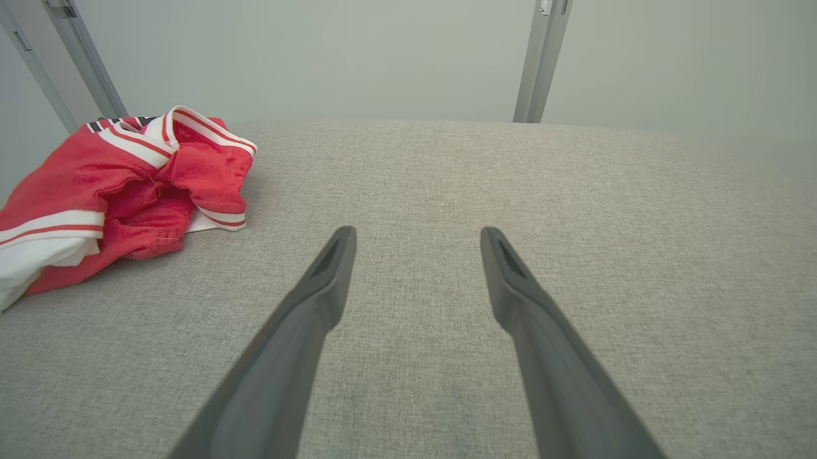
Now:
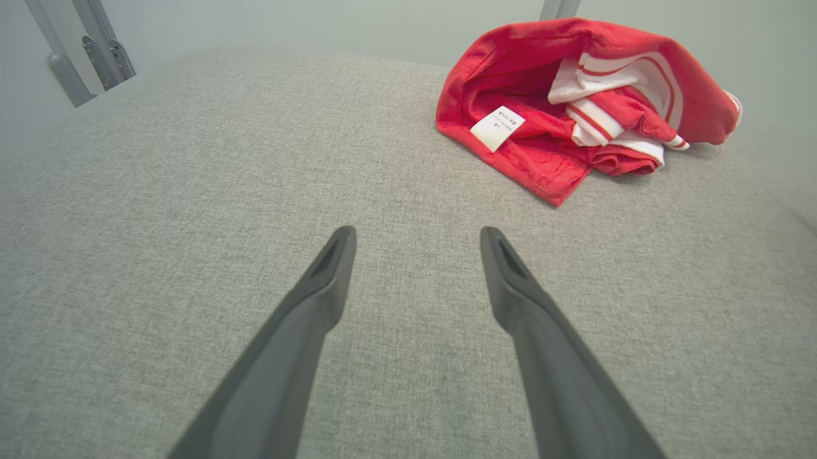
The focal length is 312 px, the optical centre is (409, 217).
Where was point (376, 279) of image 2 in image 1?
[380, 373]
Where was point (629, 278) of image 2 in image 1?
[642, 345]
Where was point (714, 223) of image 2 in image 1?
[725, 268]
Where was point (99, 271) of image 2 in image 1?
[111, 385]
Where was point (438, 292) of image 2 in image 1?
[444, 382]
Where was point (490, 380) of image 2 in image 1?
out of view
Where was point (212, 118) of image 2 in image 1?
hidden
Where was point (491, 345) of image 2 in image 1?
[503, 440]
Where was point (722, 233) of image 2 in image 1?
[735, 279]
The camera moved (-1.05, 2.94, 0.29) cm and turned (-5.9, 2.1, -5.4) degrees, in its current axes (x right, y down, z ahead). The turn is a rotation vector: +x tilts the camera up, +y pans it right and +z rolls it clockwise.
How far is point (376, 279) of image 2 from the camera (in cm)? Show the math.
Same point in image 1: (380, 373)
Lens distortion: small
Corrected for the turn = (380, 373) rotated by (5.9, -2.1, 5.4) degrees = (357, 332)
Parallax in y = 332 - 279 = 53 px
Pixels from centre = 332 - 217 = 115 px
Depth = (focal length · move down - pixels from centre · move ahead) / parallax = (312 · 2.94 - 115 · 0.29) / 53 = (917.28 - 33.35) / 53 = 883.93 / 53 = 16.7 cm
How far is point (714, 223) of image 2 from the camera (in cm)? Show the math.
Same point in image 1: (725, 268)
Lens distortion: too large to triangulate
Depth by eye ≈ 21.1 cm
